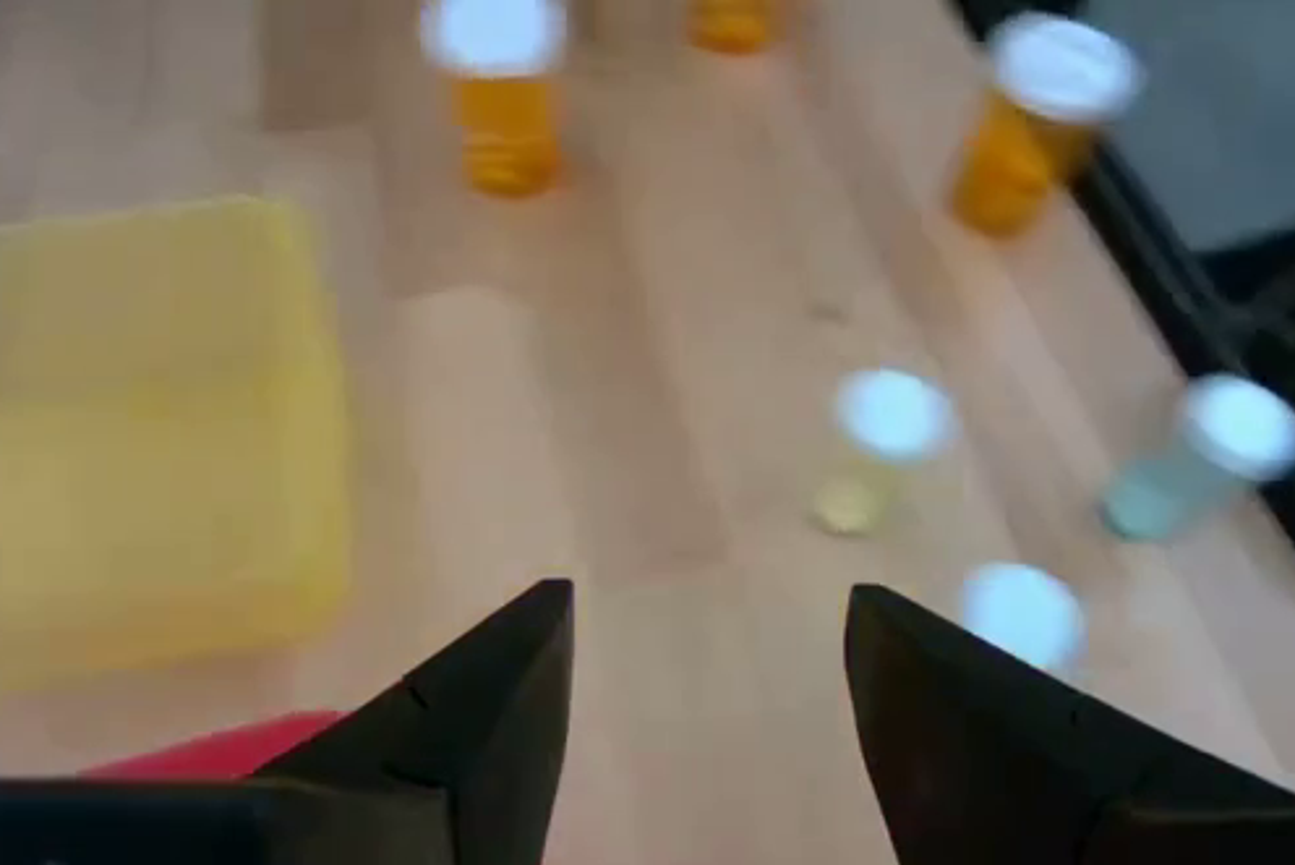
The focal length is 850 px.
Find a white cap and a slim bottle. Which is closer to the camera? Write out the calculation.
White cap: at (1066, 74), depth ≈ 29.2 cm
Slim bottle: at (1236, 448), depth ≈ 23.1 cm
Depths: 23.1 < 29.2
Answer: slim bottle
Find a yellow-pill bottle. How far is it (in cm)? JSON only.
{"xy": [499, 79], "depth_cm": 29.5}
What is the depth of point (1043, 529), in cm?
28.6
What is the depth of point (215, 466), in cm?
28.7
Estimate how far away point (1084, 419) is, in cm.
30.6
